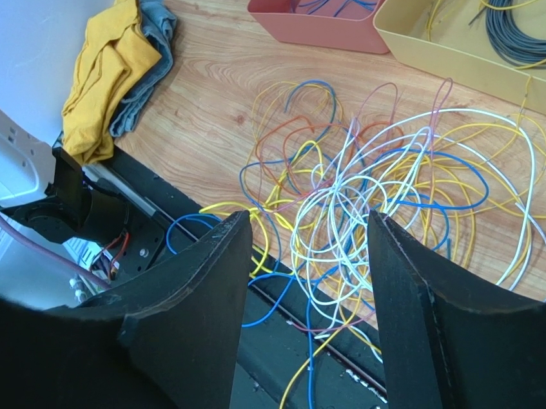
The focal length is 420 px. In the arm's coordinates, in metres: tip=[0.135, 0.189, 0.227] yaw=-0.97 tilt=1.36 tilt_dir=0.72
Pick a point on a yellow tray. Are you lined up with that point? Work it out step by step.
Yellow tray: pixel (458, 57)
Where the gripper would land if lowered vertically: (450, 303)
Offset right in the image ~ 0.046 m
Offset up in the image ~ 0.182 m
Image right, in the arm's axes = (cos(yaw), sin(yaw)) = (cos(-0.97), sin(-0.97)) = (0.565, -0.825)
Image up, in the arm's axes = (-sin(yaw), cos(yaw)) = (0.825, 0.565)
Move = offset right * image right + offset up * image up = 0.046 * (0.565, -0.825) + 0.182 * (0.825, 0.565) = (0.176, 0.065) m
Goal = tip + move = (0.135, 0.189) + (0.176, 0.065) = (0.311, 0.254) m
Distance to move = sqrt(0.176**2 + 0.065**2) = 0.188 m
Lined up (within 0.02 m)? 0.188 >= 0.02, so no
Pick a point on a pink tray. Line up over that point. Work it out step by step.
Pink tray: pixel (343, 33)
Where the gripper would land if lowered vertically: (450, 303)
Offset right in the image ~ -0.059 m
Offset up in the image ~ 0.270 m
Image right, in the arm's axes = (cos(yaw), sin(yaw)) = (cos(-0.97), sin(-0.97)) = (0.565, -0.825)
Image up, in the arm's axes = (-sin(yaw), cos(yaw)) = (0.825, 0.565)
Move = offset right * image right + offset up * image up = -0.059 * (0.565, -0.825) + 0.270 * (0.825, 0.565) = (0.189, 0.201) m
Goal = tip + move = (0.135, 0.189) + (0.189, 0.201) = (0.324, 0.390) m
Distance to move = sqrt(0.189**2 + 0.201**2) = 0.276 m
Lined up before moving (within 0.02 m)? 0.276 >= 0.02, so no
